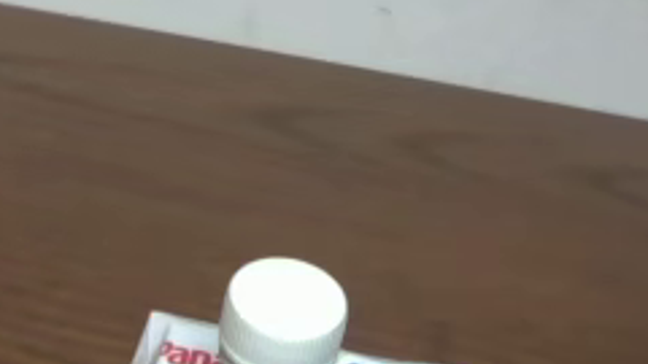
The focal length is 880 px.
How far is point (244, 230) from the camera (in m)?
0.432
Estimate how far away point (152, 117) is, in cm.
51.8
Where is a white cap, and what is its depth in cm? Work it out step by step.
Location: (284, 308)
Endpoints: (222, 312), (337, 341)
Size in the image = sqrt((337 - 222)**2 + (341 - 312)**2) = 119 px
Physical size ~ 2.8 cm
Depth = focal length * physical size / size in the image = 880 * 2.8 / 119 = 20.7 cm
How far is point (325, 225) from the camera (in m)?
0.443
